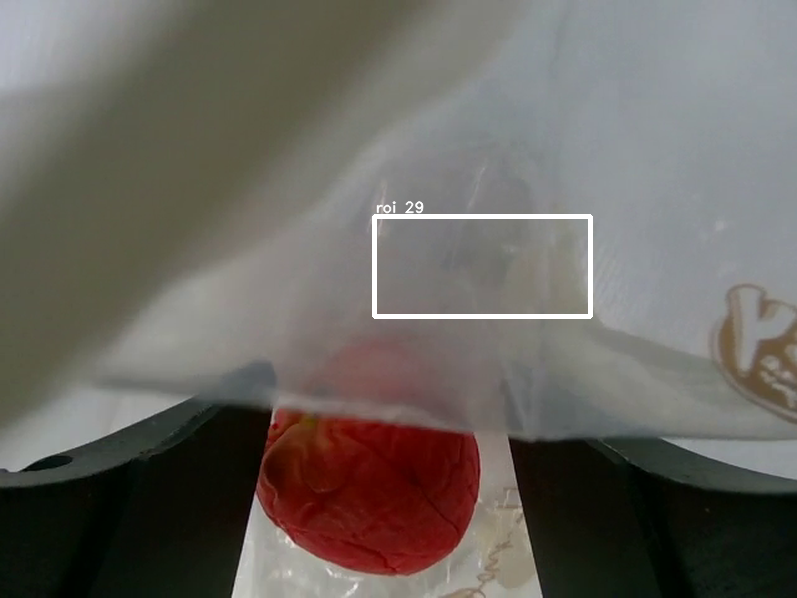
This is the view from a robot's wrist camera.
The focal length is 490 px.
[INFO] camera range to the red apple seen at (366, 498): 11.9 centimeters
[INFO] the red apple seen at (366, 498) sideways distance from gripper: Left 0.4 centimeters
